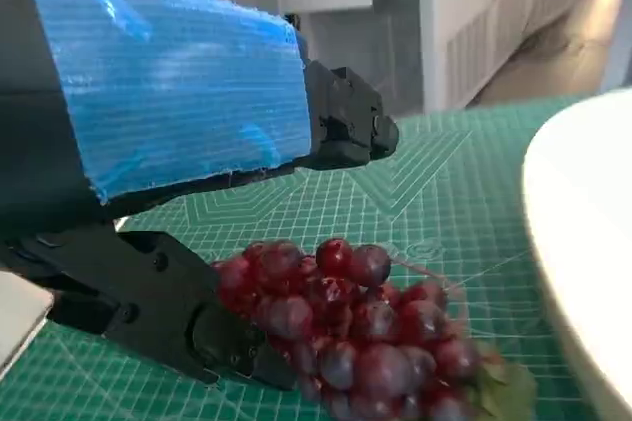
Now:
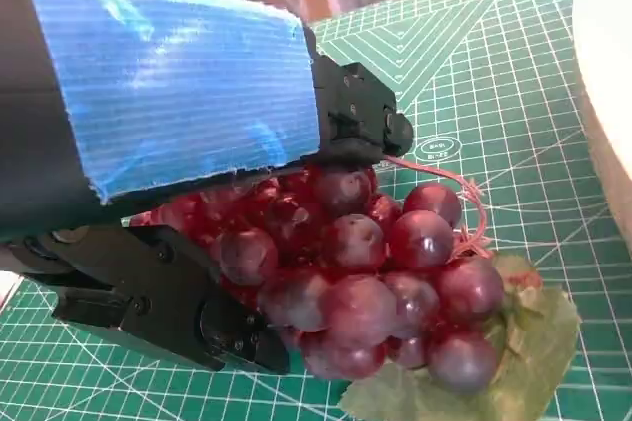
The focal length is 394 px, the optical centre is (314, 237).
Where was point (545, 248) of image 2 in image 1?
[506, 339]
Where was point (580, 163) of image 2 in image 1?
[531, 275]
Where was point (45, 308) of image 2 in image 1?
[64, 358]
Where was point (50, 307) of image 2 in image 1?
[70, 357]
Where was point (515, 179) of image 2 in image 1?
[483, 282]
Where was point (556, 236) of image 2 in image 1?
[513, 330]
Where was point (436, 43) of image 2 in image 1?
[422, 163]
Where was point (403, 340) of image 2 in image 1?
[404, 401]
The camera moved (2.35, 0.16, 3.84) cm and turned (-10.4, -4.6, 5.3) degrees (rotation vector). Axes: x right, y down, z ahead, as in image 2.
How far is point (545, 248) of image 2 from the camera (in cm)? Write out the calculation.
Same point in image 1: (506, 339)
Lens distortion: small
Corrected for the turn = (506, 339) rotated by (10.4, 4.6, -5.3) degrees = (547, 248)
Disparity in x = 547 - 545 = 2 px, too small to triangulate
Depth by eye ~ 13.4 cm
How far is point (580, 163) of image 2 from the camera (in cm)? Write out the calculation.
Same point in image 1: (531, 275)
Lens distortion: small
Corrected for the turn = (531, 275) rotated by (10.4, 4.6, -5.3) degrees = (575, 181)
Disparity in y = 181 - 163 = 18 px
Pixels from centre = 181 - 237 = -56 px
Depth = (focal length * move down - pixels from centre * move ahead) / disparity = (394 * 0.16 - (-56) * 3.84) / 18 = (63.04 - (-215.04)) / 18 = 278.08 / 18 = 15.4 cm
